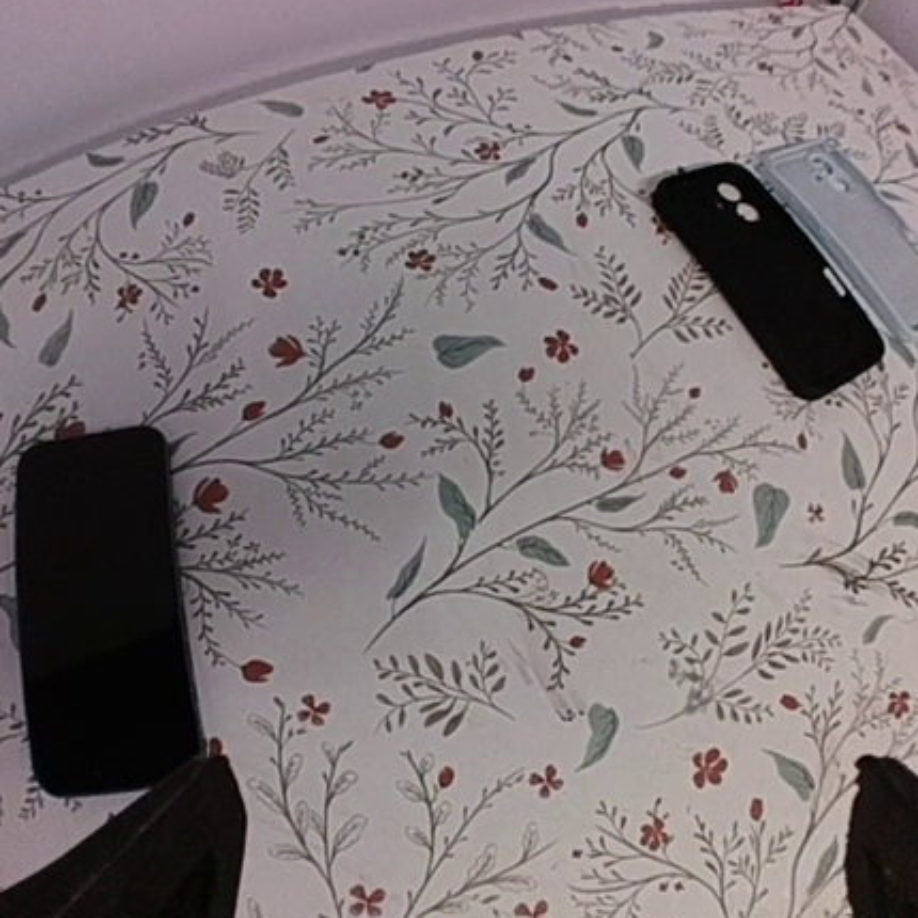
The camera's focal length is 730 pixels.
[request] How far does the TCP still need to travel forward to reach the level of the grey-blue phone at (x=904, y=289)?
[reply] ~35 cm
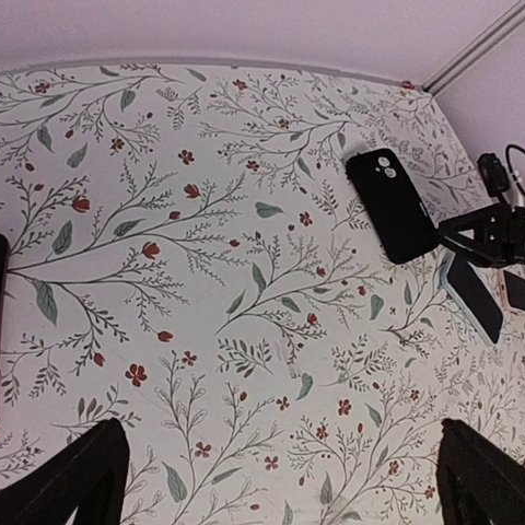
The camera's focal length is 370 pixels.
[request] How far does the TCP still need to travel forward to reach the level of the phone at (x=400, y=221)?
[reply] ~38 cm
